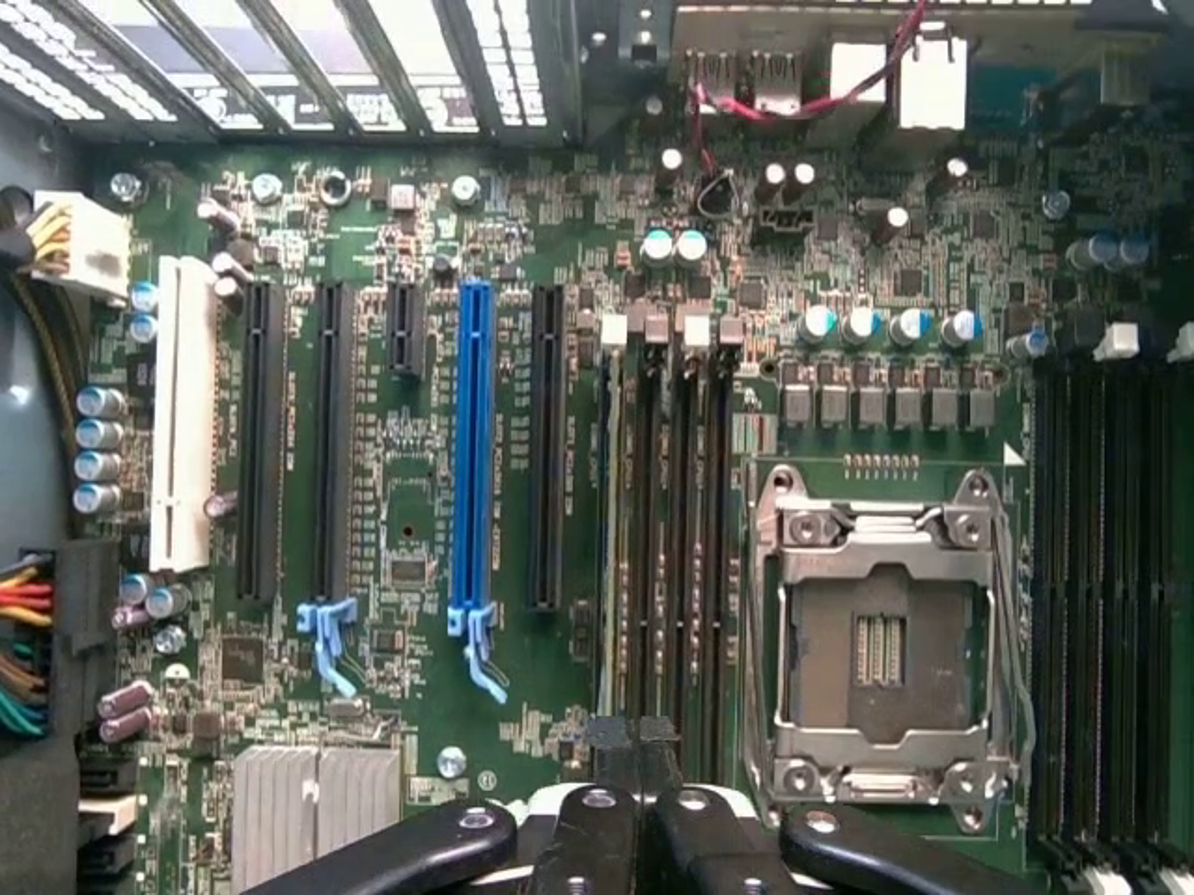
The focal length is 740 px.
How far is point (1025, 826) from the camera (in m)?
0.208
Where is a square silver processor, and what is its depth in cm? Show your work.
Location: (898, 672)
Edges: (883, 801), (894, 505)
Size in the image = √((894 − 883)² + (801 − 505)²) = 296 px
Actual size ≈ 8.3 cm
Distance = focal length × actual size ÷ size in the image = 740 × 8.3 ÷ 296 = 20.8 cm
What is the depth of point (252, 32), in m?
0.162
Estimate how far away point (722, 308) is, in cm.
21.2
